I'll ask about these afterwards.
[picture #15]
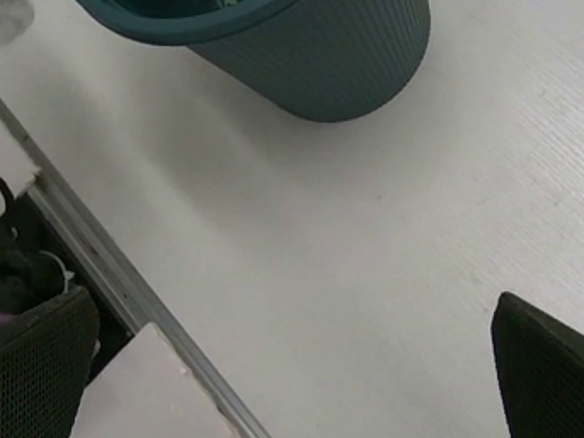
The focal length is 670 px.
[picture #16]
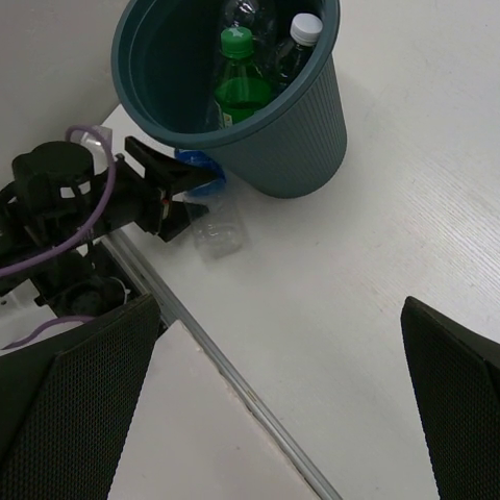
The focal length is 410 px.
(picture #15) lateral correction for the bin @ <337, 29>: right
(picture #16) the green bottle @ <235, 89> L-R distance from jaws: 57 mm left
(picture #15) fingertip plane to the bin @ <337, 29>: 269 mm
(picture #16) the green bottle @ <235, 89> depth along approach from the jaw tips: 312 mm
